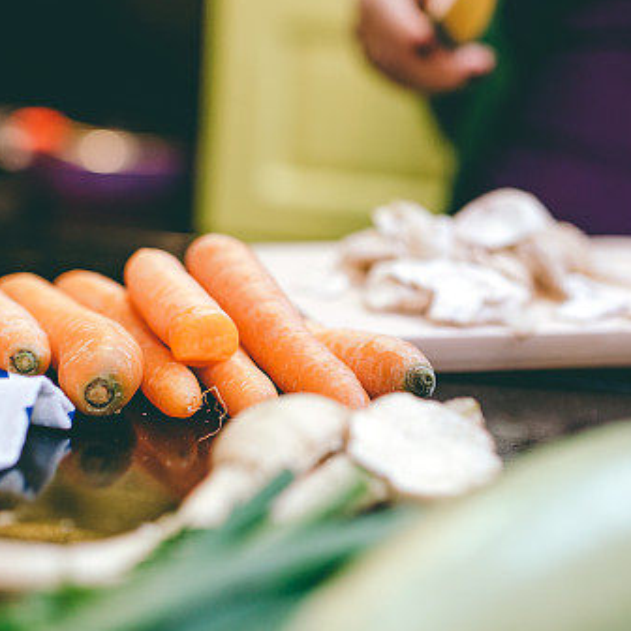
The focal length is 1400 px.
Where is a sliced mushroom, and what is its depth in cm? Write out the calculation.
Pixel: (421, 447)
Edges: (352, 429), (500, 470)
Size in pixels = sqrt((500 - 352)**2 + (470 - 429)**2) = 154 px
Real size ~ 5.2 cm
Depth = focal length * real size / size in pixels = 1400 * 5.2 / 154 = 47.3 cm
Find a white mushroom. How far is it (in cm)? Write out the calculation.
Pixel: (263, 453)
Edges: (175, 513), (337, 402)
Size in pixels = sqrt((337 - 175)**2 + (513 - 402)**2) = 196 px
Real size ~ 6.5 cm
Depth = focal length * real size / size in pixels = 1400 * 6.5 / 196 = 46.4 cm
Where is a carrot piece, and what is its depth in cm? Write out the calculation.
Pixel: (269, 322)
Edges: (198, 239), (348, 406)
Size in pixels = sqrt((348 - 198)**2 + (406 - 239)**2) = 224 px
Real size ~ 10.0 cm
Depth = focal length * real size / size in pixels = 1400 * 10.0 / 224 = 62.5 cm
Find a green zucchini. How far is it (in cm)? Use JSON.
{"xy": [558, 583], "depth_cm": 35.7}
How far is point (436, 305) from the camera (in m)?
0.681
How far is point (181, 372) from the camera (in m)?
0.585
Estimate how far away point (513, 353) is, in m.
0.680
